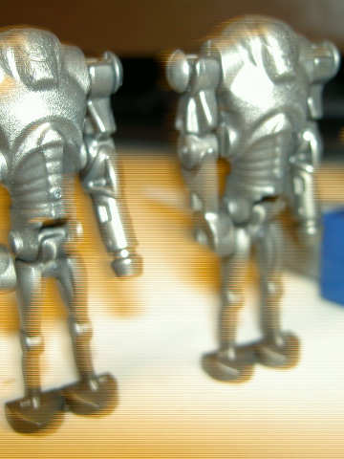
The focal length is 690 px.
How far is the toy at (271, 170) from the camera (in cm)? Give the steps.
Edge pixels: (248, 16), (292, 364)
Real span ≈ 4.8 cm
Span in pixels = √((292 − 248)² + (364 − 16)²) = 351 px
Depth = focal length × real span / span in pixels = 690 × 4.8 / 351 = 9.4 cm
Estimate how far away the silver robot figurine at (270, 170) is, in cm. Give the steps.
Edge pixels: (238, 18), (284, 366)
Real span ≈ 4.9 cm
Span in pixels = √((284 − 238)² + (366 − 18)²) = 351 px
Depth = focal length × real span / span in pixels = 690 × 4.9 / 351 = 9.6 cm
